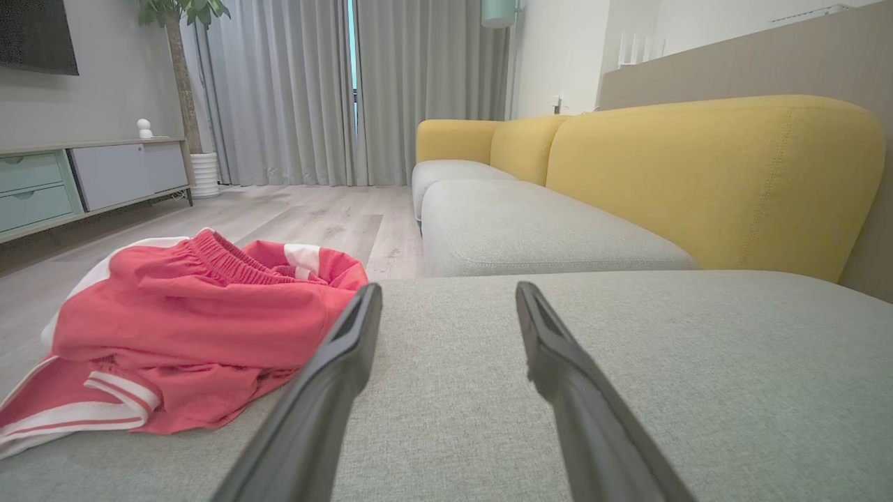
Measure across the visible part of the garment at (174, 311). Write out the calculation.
Physical size ≈ 14.1 cm
Opposite edges: (164, 237), (192, 428)
Size in pixels = sqrt((192 - 164)^2 + (428 - 237)^2) = 193 px
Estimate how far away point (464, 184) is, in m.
1.40
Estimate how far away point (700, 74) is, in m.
1.14
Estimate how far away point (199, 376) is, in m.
0.21
